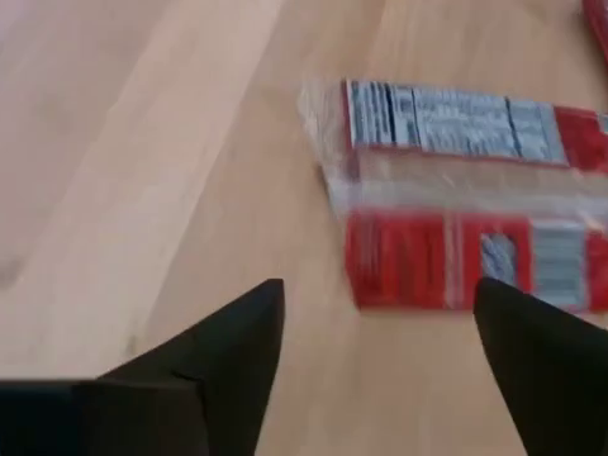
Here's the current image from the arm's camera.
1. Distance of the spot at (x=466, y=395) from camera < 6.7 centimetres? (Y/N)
N
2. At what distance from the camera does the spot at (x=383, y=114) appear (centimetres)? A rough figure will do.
19
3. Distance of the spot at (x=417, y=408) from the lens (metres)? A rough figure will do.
0.16
